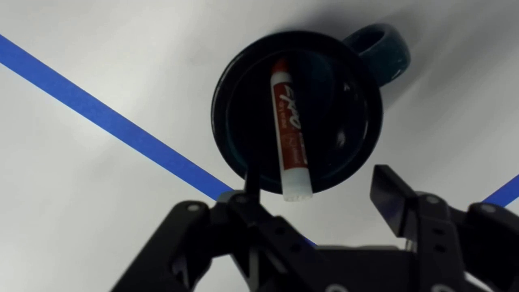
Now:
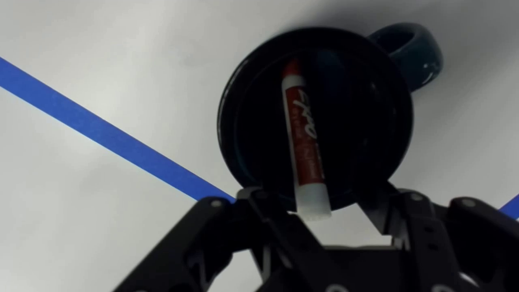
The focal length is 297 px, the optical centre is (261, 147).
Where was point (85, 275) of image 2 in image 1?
[92, 256]
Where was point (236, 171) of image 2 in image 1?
[229, 157]
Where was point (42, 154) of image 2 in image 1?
[56, 141]
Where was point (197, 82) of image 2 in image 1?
[199, 77]
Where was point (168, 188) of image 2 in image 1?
[170, 176]
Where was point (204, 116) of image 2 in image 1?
[205, 109]
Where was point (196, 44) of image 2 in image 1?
[199, 42]
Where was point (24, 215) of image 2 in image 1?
[38, 198]
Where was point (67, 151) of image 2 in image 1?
[79, 139]
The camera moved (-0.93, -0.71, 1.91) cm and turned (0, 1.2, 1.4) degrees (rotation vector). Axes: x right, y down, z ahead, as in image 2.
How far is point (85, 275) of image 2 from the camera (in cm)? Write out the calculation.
Match in image 1: (92, 256)
Lens distortion: small
Without the rotation = (92, 256) rotated by (0, -1.2, -1.4) degrees = (86, 262)
Disparity in y = 262 − 275 = -13 px
Pixels from centre = 262 − 147 = 115 px
Depth = (focal length × move down − pixels from centre × move ahead) / disparity = (297 × (-0.71) − 115 × 1.91) / (-13) = (-210.87 − 219.65) / (-13) = -430.52 / (-13) = 33.1 cm
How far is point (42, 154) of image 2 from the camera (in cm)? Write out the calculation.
Match in image 1: (56, 141)
Lens distortion: small
Without the rotation = (56, 141) rotated by (0, -1.2, -1.4) degrees = (47, 146)
Disparity in y = 146 − 154 = -8 px, too small to triangulate
Depth ≈ 26.2 cm
